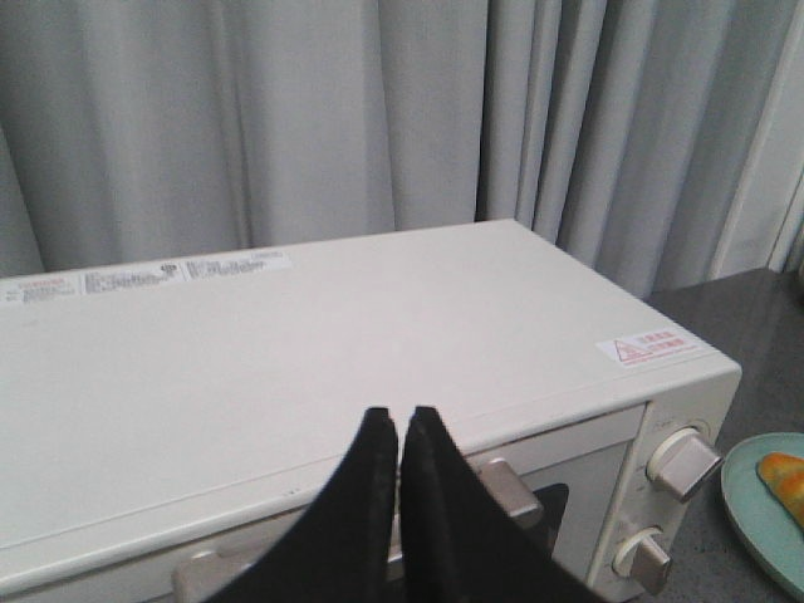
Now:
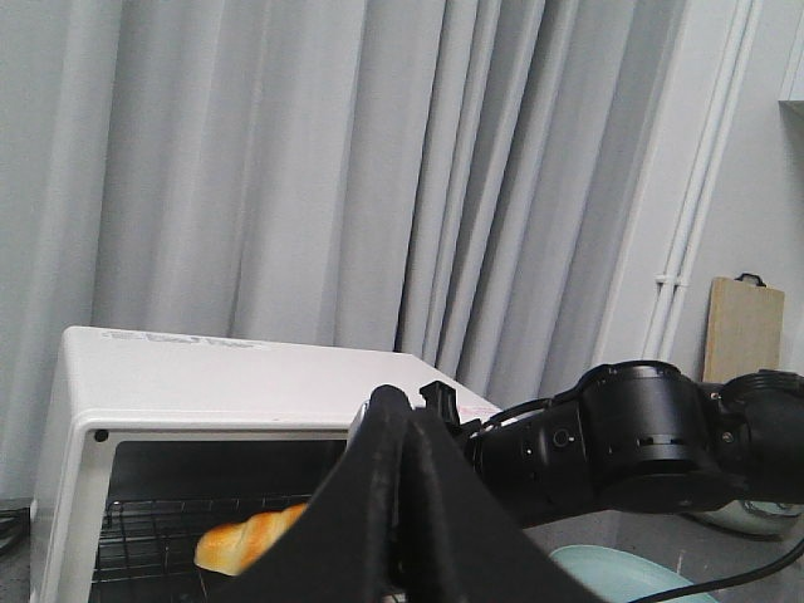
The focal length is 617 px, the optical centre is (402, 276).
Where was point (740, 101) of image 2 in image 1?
out of view
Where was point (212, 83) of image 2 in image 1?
out of view
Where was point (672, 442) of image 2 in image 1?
moved
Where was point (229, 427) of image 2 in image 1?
[201, 536]
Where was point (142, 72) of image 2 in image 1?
out of view
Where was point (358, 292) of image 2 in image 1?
[417, 122]
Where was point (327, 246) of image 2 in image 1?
[358, 61]
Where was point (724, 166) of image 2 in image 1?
out of view
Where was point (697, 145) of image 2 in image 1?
out of view
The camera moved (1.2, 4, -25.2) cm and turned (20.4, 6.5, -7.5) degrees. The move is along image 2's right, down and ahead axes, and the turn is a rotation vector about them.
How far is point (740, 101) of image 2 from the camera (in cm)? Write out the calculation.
Match in image 1: out of view, so can't triangulate
Estimated depth ≈ 113.4 cm
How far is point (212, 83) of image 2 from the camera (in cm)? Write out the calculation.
Match in image 1: out of view, so can't triangulate
Estimated depth ≈ 66.1 cm
